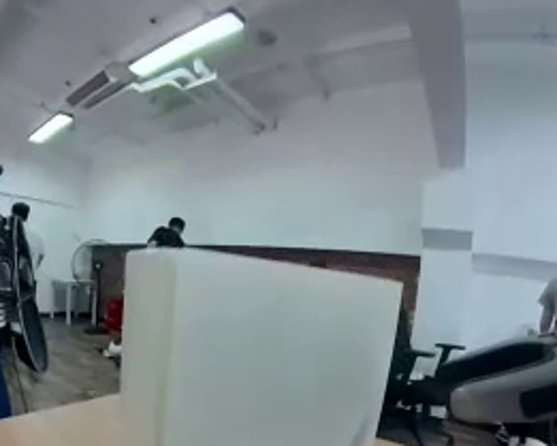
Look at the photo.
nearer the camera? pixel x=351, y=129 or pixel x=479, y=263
Pixel x=479, y=263.
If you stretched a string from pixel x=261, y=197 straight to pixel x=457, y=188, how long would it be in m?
2.02 m.
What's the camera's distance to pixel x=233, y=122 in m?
4.00 m.
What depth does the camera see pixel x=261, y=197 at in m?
3.77 m.
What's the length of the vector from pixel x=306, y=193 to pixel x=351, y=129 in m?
0.80 m.
